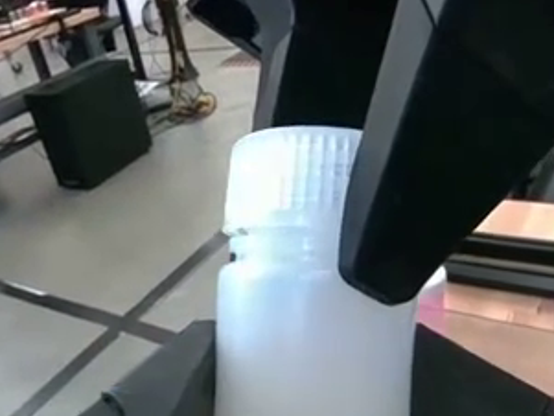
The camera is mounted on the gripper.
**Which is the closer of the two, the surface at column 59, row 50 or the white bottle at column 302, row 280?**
The white bottle at column 302, row 280

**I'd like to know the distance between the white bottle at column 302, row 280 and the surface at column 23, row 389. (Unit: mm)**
2087 mm

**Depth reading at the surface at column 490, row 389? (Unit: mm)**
76 mm

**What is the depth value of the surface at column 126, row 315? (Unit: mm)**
2186 mm

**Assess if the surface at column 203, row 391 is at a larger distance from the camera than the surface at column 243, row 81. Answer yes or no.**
No

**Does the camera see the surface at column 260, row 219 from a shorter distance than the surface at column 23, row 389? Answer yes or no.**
Yes

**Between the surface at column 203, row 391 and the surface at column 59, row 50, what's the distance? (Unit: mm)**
4315 mm

